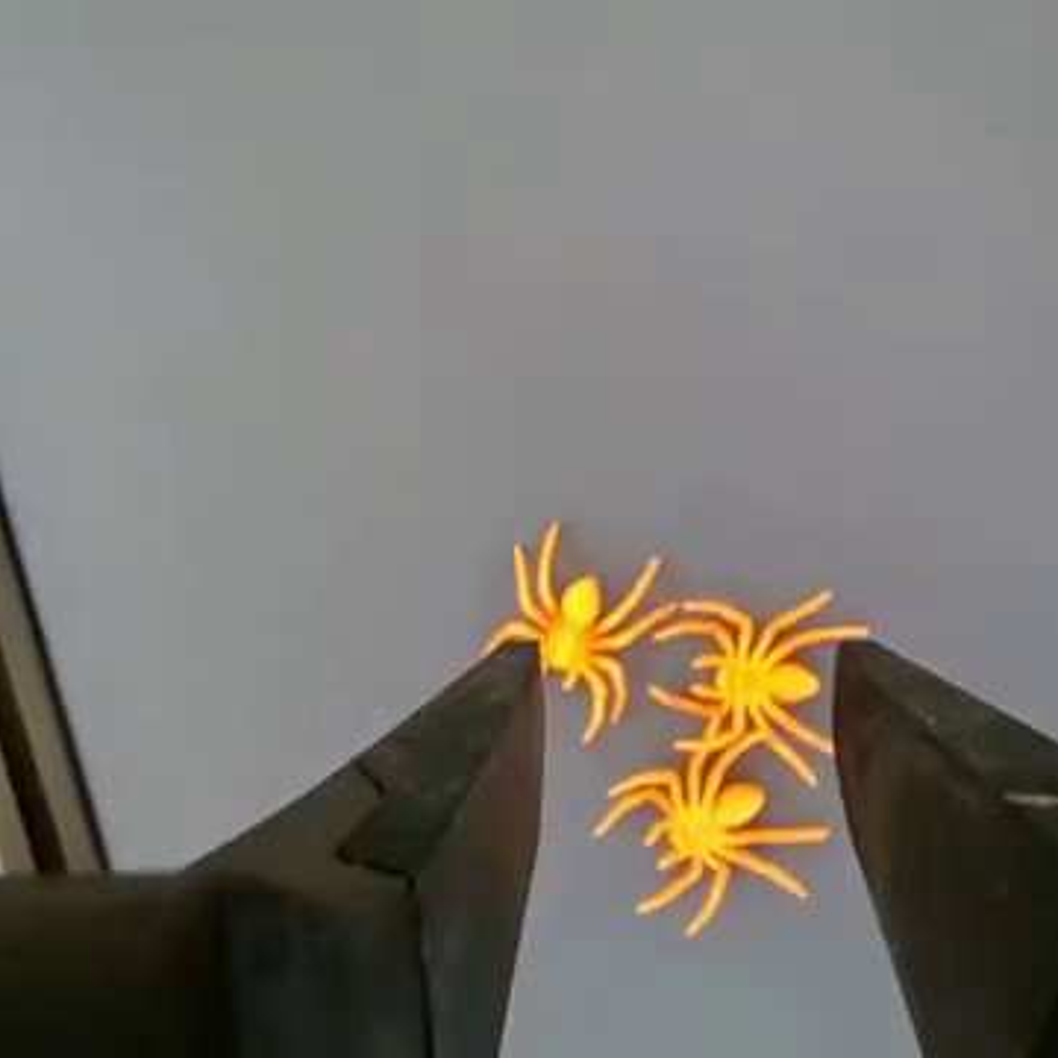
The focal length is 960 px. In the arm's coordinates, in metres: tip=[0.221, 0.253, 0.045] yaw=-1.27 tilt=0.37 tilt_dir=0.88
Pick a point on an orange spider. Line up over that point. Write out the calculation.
Orange spider: at (580, 633)
Going straight down, the gripper lands at: (734, 623)
Gap right in the image ≈ -0.026 m
Gap up in the image ≈ -0.002 m
Image right, in the arm's axes = (cos(yaw), sin(yaw)) = (cos(-1.27), sin(-1.27)) = (0.296, -0.955)
Image up, in the arm's axes = (-sin(yaw), cos(yaw)) = (0.955, 0.296)
Move = gap right × image right + gap up × image up = -0.026 × (0.296, -0.955) + (-0.002) × (0.955, 0.296) = (-0.010, 0.024) m
Goal = tip + move = (0.221, 0.253) + (-0.010, 0.024) = (0.211, 0.277) m
Distance to move = √((-0.010)² + 0.024²) = 0.026 m
Lined up before the move (within 0.02 m)? 0.026 ≥ 0.02, so no
